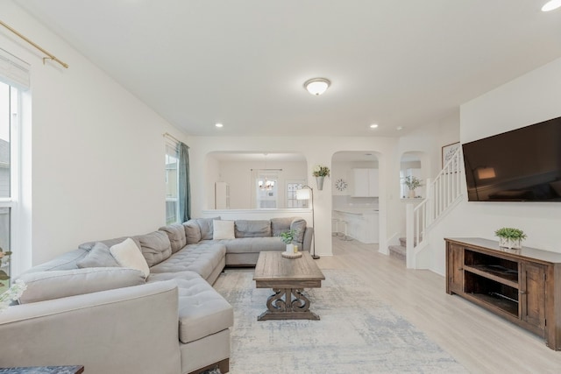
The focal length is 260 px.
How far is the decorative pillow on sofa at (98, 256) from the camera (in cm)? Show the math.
Endpoints: (77, 265), (118, 263)
Real span ≈ 33.6 cm
Apparent span = √((118 - 77)² + (265 - 263)²) = 41 px
Depth = focal length × real span / apparent span = 260 × 33.6 / 41 = 213.1 cm
